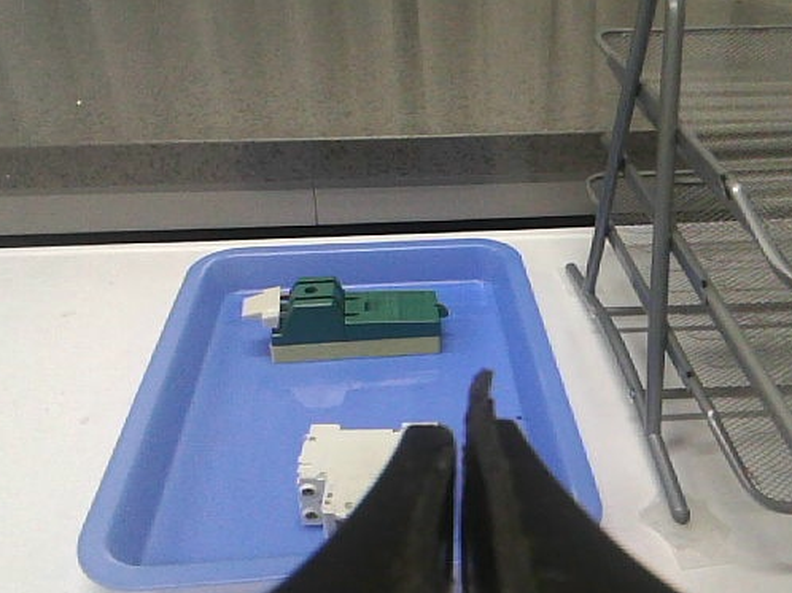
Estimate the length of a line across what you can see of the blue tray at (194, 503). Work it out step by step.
Actual size ≈ 26.6 cm
Edge pixels: (120, 439), (552, 357)
Apparent size = √((552 − 120)² + (439 − 357)²) = 440 px
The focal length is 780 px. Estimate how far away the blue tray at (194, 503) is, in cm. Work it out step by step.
Depth = focal length × actual size / apparent size = 780 × 26.6 / 440 = 47.2 cm
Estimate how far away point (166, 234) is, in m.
0.71
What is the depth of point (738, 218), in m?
0.35
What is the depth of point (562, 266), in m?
0.67
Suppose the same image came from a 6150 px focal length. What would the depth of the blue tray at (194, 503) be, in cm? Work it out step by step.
Depth = focal length × actual size / apparent size = 6150 × 26.6 / 440 = 371.8 cm
